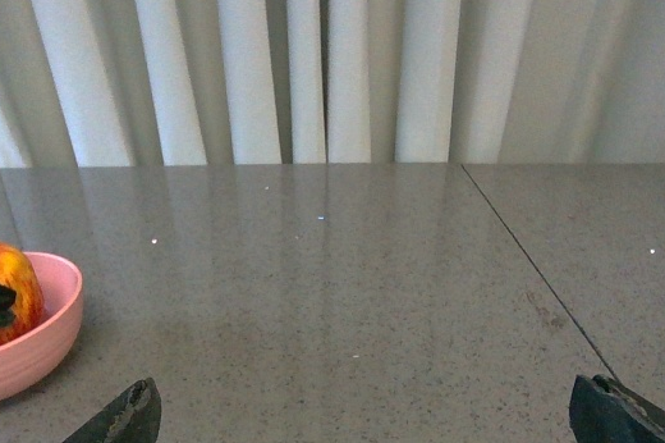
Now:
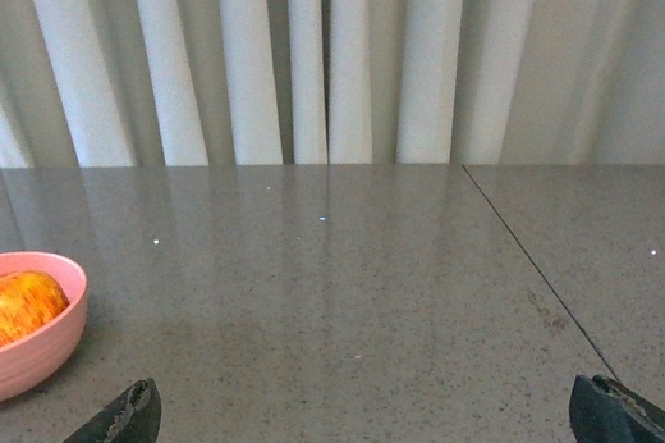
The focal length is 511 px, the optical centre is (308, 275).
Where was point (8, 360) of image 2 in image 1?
[4, 360]
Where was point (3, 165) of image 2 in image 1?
[1, 165]
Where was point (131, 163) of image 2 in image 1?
[129, 162]
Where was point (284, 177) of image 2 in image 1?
[283, 176]
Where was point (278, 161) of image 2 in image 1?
[276, 161]
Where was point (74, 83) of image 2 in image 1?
[73, 84]
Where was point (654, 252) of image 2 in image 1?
[652, 251]
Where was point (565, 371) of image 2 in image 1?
[564, 371]
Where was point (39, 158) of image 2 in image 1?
[37, 158]
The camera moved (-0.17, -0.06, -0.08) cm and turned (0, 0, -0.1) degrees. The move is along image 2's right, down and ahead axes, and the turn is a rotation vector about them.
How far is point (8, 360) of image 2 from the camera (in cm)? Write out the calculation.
Match in image 1: (4, 360)
Lens distortion: small
Corrected for the turn = (4, 360) rotated by (0, 0, 0.1) degrees = (4, 359)
Shift in x = 4 - 8 = -4 px, too small to triangulate
Estimated depth ≈ 28.2 cm
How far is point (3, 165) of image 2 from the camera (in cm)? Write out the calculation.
Match in image 1: (1, 165)
Lens distortion: small
Corrected for the turn = (1, 165) rotated by (0, 0, 0.1) degrees = (1, 164)
Shift in x = 1 - 3 = -2 px, too small to triangulate
Estimated depth ≈ 73.6 cm
